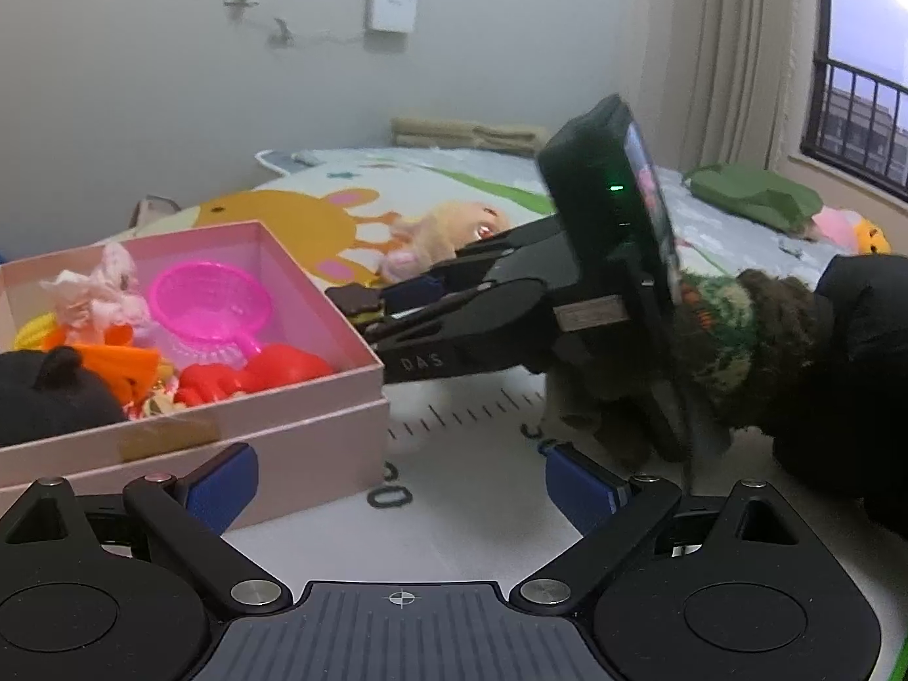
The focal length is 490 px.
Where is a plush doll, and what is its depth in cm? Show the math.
Location: (432, 239)
Endpoints: (382, 260), (491, 206)
Span in pixels = sqrt((491 - 382)^2 + (260 - 206)^2) = 122 px
Real span ≈ 9.6 cm
Distance = focal length * real span / span in pixels = 490 * 9.6 / 122 = 38.6 cm
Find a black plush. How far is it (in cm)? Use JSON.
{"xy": [28, 396], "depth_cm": 14.9}
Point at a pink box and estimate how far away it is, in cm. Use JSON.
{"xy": [316, 435], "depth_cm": 18.6}
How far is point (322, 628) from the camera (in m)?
0.054
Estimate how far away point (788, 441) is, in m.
0.213
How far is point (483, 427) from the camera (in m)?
0.267
